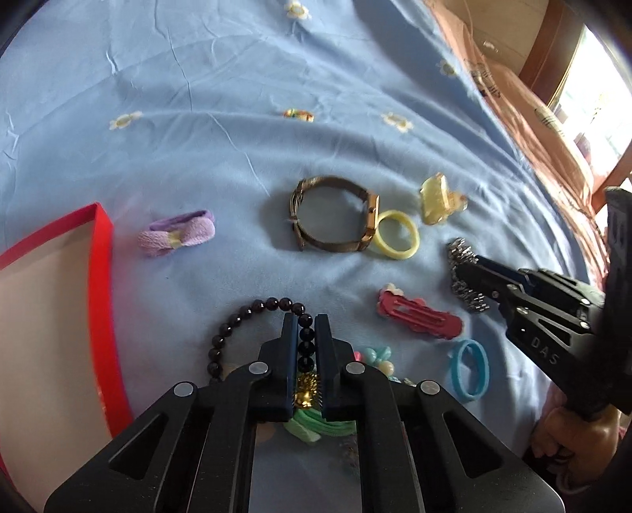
[request] If this photo were printed on thin paper and held up to a light, would the brown watch look to the right or left of the purple bow when seen from the back?
(a) left (b) right
[reply] a
[request] If this photo were rotated 90 degrees clockwise, would the purple bow be above or below the brown watch?
(a) above (b) below
[reply] a
